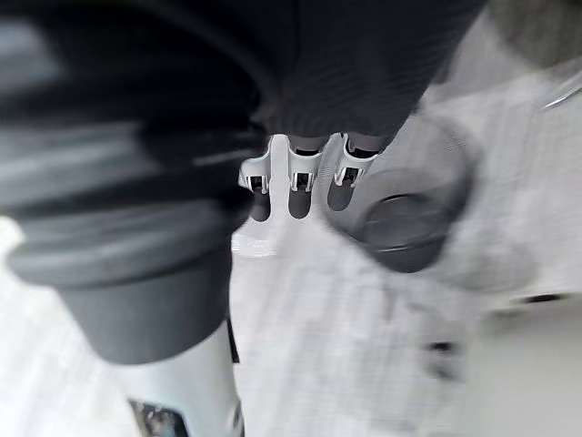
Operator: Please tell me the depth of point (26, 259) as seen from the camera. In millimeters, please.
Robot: 45 mm
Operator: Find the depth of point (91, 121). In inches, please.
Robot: 1.6 in
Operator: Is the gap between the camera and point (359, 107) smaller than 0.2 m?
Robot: yes
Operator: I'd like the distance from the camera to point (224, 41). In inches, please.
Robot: 1.7 in
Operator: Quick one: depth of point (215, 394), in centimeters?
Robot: 6.2 cm
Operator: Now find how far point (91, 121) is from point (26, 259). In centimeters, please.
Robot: 2.6 cm
